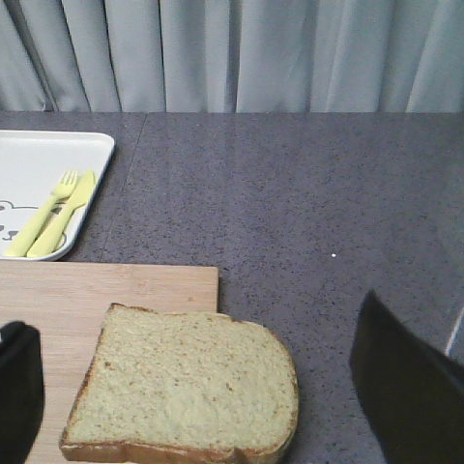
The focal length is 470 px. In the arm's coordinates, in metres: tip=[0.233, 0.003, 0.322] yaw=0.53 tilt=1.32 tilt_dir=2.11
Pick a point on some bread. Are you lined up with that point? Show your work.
Bread: at (188, 388)
Going straight down, the gripper lands: below the picture
Offset right in the picture ~ -0.012 m
Offset up in the picture ~ 0.117 m
Picture right, in the arm's axes = (cos(yaw), sin(yaw)) = (cos(0.53), sin(0.53)) = (0.863, 0.506)
Picture up, in the arm's axes = (-sin(yaw), cos(yaw)) = (-0.506, 0.863)
Move = offset right * picture right + offset up * picture up = -0.012 * (0.863, 0.506) + 0.117 * (-0.506, 0.863) = (-0.070, 0.095) m
Goal = tip + move = (0.233, 0.003) + (-0.070, 0.095) = (0.163, 0.098) m
Length of the move = sqrt((-0.070)**2 + 0.095**2) = 0.118 m
Lined up (within 0.02 m)? 0.118 >= 0.02, so no
